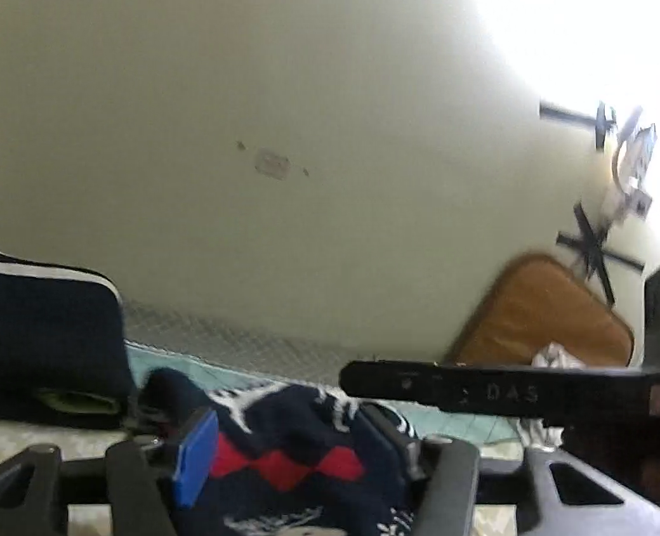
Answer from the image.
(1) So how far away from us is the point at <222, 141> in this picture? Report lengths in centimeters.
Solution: 48.0 cm
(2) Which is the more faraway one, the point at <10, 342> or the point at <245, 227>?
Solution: the point at <245, 227>
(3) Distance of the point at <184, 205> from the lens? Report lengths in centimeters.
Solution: 48.9 cm
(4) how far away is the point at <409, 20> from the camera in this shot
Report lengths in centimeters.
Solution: 48.5 cm
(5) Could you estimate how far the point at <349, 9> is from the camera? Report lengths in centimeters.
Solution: 46.7 cm
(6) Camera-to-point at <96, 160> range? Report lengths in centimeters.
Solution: 44.9 cm
